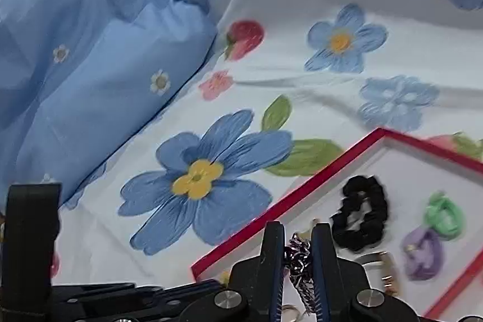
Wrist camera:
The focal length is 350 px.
Prompt: How wide do my fingers need to spread to hold the black scrunchie? Answer in a sentence.
Response: For the black scrunchie, the width is 4.9 centimeters.

Prompt: Let me know the depth of the black scrunchie. Answer in a sentence.
Response: The photo places the black scrunchie at a depth of 36.8 centimeters.

